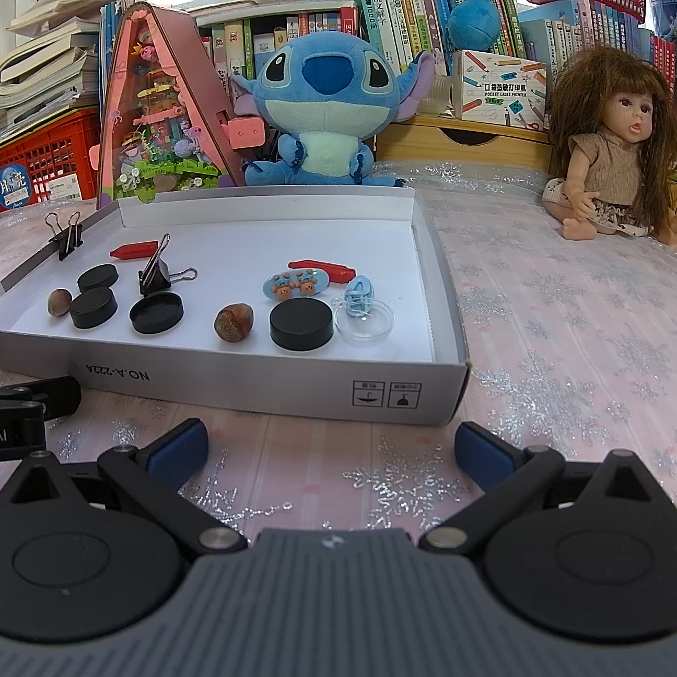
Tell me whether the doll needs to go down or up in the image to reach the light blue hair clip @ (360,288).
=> down
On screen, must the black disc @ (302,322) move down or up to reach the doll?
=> up
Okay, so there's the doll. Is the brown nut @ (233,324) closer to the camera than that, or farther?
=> closer
